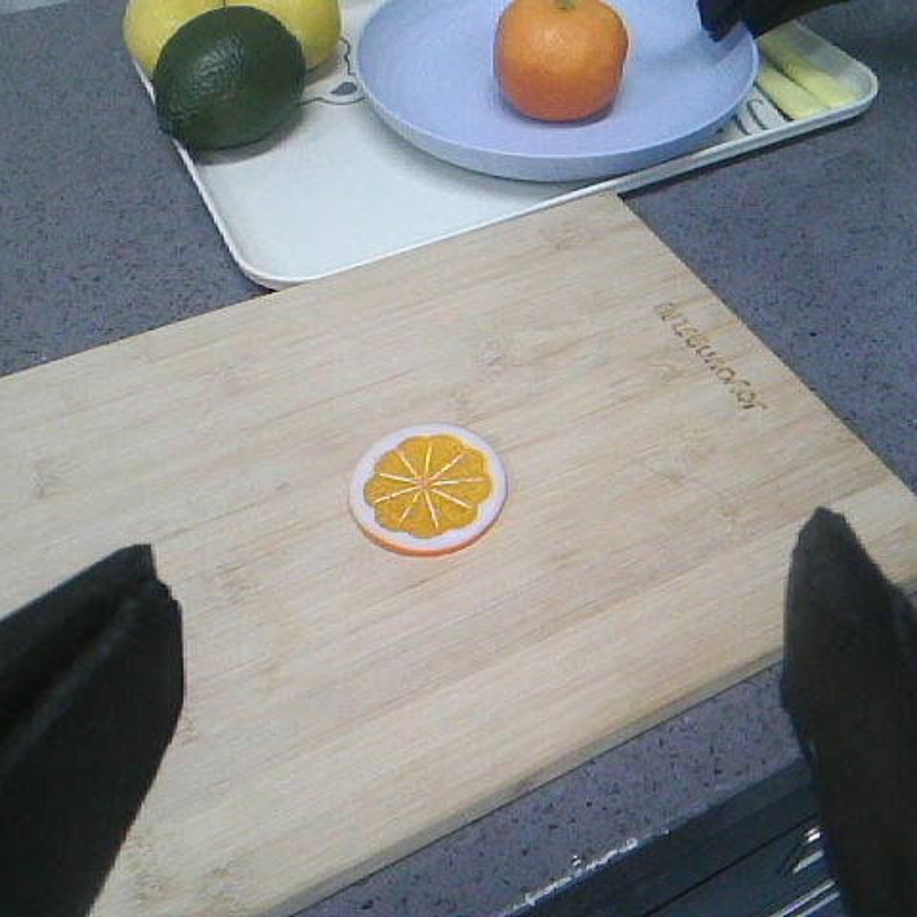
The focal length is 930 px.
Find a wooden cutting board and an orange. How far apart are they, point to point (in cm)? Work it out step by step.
Wooden cutting board: at (379, 696), depth ≈ 29.4 cm
Orange: at (562, 48), depth ≈ 48.5 cm
Difference across the image ≈ 28.6 cm
Depth difference = 48.5 − 29.4 = 19.1 cm
Total distance = √(difference across the image² + depth difference²) = √(28.6² + 19.1²) = 34.4 cm
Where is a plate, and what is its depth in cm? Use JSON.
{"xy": [425, 48], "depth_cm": 59.1}
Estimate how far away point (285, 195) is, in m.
0.49
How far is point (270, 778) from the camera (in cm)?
27.7
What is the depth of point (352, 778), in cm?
27.8
